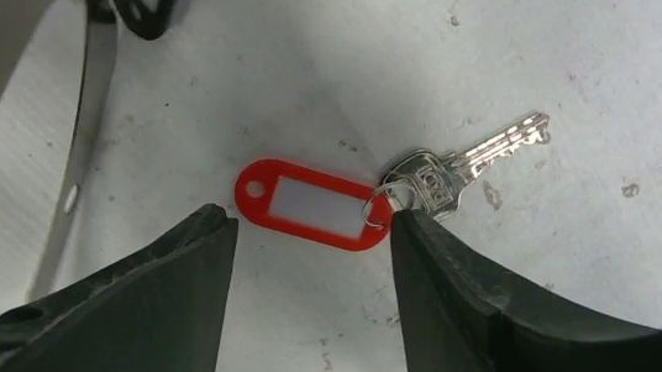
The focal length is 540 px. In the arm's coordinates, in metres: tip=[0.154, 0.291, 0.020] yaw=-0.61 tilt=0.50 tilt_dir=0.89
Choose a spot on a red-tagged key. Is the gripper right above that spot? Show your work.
Red-tagged key: at (293, 199)
Going straight down, the gripper lands at: (309, 188)
Offset right in the picture ≈ -0.005 m
Offset up in the picture ≈ -0.003 m
Picture right, in the arm's axes = (cos(yaw), sin(yaw)) = (cos(-0.61), sin(-0.61)) = (0.820, -0.573)
Picture up, in the arm's axes = (-sin(yaw), cos(yaw)) = (0.573, 0.820)
Move = offset right · picture right + offset up · picture up = -0.005 · (0.820, -0.573) + (-0.003) · (0.573, 0.820) = (-0.006, 0.000) m
Goal = tip + move = (0.154, 0.291) + (-0.006, 0.000) = (0.148, 0.291) m
Distance to move = √((-0.006)² + 0.000²) = 0.006 m
Lined up (within 0.02 m)? 0.006 < 0.02, so yes
